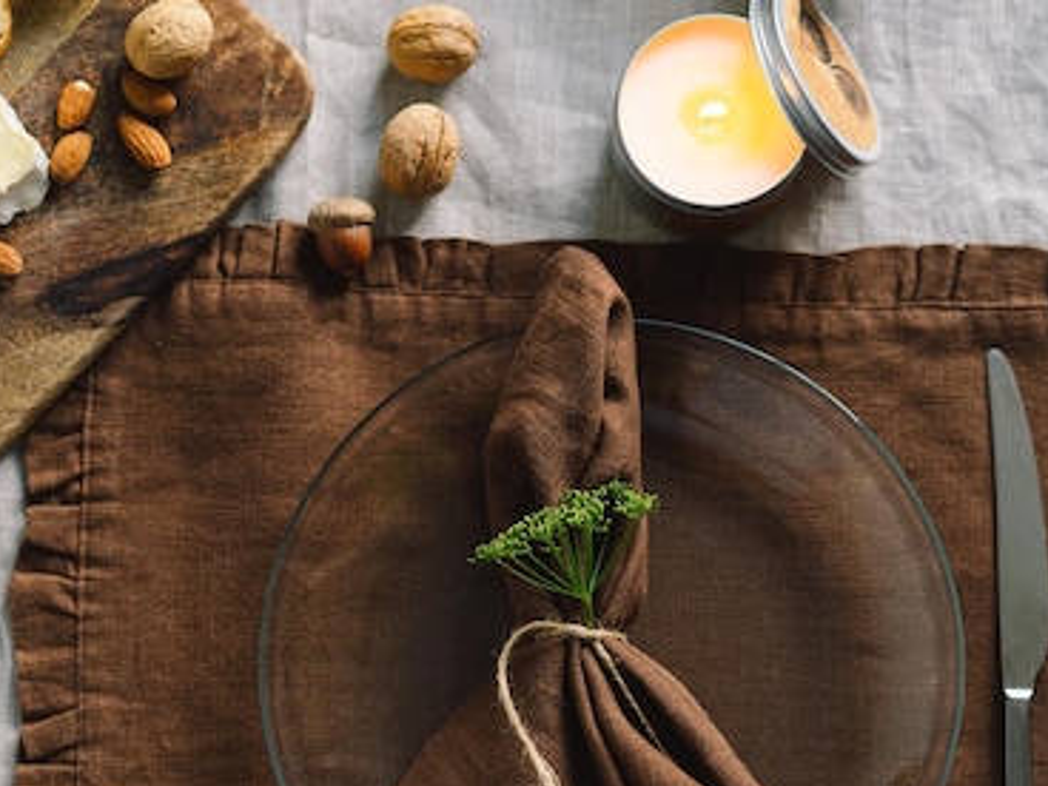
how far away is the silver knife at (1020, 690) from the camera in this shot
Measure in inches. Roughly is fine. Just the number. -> 36
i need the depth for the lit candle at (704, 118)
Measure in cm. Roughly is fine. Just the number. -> 92
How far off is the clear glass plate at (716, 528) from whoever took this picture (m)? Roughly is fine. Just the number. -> 0.90
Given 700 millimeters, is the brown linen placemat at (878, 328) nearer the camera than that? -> no
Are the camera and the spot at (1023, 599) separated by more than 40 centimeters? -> yes
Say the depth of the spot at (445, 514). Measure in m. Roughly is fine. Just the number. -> 0.89
